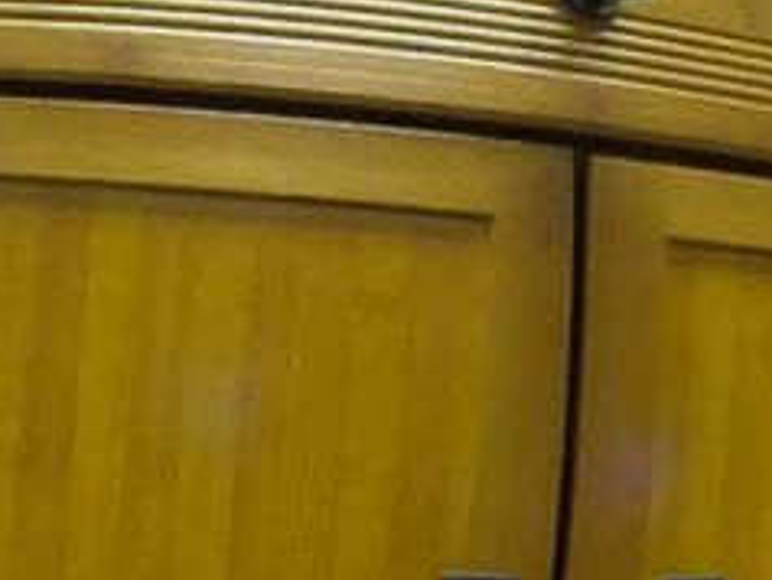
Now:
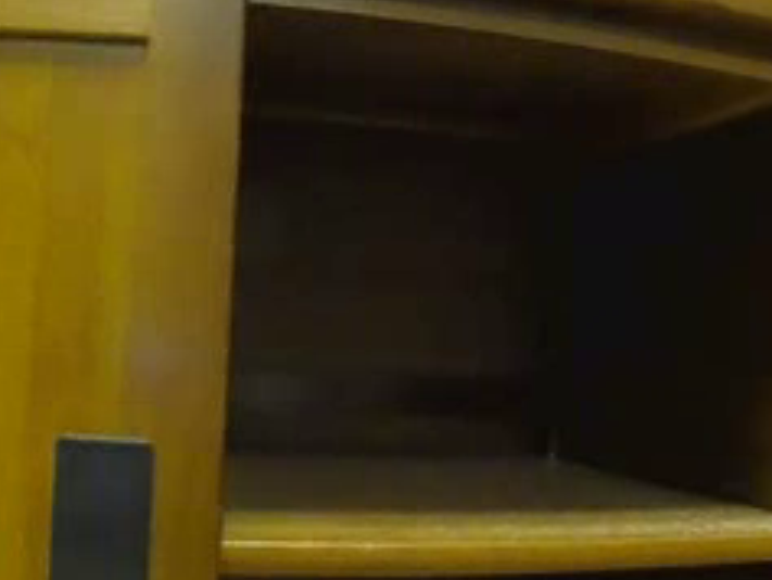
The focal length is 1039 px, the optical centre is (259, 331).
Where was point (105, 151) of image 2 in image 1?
[458, 319]
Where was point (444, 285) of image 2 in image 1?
hidden
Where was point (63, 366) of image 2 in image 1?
[419, 511]
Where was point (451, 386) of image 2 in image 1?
hidden
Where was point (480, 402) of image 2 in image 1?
hidden
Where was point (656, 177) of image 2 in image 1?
out of view
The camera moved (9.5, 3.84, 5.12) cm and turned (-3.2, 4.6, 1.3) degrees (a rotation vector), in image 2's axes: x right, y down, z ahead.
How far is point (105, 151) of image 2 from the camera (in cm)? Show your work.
Match in image 1: (458, 319)
Lens distortion: too large to triangulate
Estimated depth ≈ 34.0 cm
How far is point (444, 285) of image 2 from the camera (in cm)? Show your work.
Match in image 1: hidden, so can't triangulate
Estimated depth ≈ 72.0 cm
